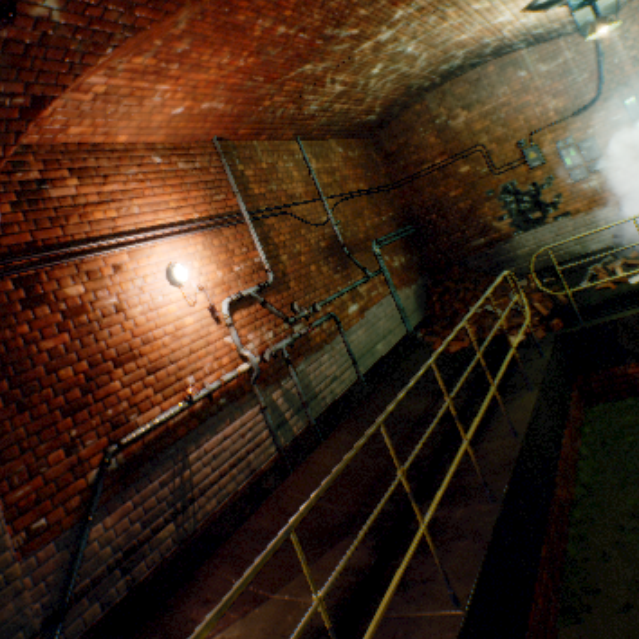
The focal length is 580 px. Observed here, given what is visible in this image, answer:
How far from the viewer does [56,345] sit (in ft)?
15.5

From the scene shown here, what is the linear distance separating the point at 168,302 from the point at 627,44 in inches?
355

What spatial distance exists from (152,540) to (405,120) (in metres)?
9.40

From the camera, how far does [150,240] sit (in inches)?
229

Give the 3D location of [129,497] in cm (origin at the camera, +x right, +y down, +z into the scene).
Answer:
(-157, 140, 497)

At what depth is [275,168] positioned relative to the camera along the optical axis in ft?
27.5

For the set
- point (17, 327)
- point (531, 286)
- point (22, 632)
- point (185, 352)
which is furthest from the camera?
point (531, 286)

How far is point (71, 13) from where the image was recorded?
351 centimetres

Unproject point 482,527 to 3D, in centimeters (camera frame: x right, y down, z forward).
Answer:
(129, 160, 503)

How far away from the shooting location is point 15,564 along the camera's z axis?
393 centimetres

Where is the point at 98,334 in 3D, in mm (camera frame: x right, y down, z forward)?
(-1954, 103, 5082)

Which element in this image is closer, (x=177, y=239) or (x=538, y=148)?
(x=177, y=239)

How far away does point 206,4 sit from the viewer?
14.3ft

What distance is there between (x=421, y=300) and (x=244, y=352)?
5825 millimetres

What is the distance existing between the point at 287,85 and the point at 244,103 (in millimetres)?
660

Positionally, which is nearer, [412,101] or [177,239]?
[177,239]

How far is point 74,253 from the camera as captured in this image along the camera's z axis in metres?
5.07

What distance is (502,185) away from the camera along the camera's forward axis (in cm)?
1117

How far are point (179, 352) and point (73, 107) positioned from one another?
2.54m

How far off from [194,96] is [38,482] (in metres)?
3.94

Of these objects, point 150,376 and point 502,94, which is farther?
point 502,94

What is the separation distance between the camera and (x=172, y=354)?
226 inches

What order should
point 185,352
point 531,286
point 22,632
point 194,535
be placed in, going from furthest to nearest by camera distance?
point 531,286 → point 185,352 → point 194,535 → point 22,632
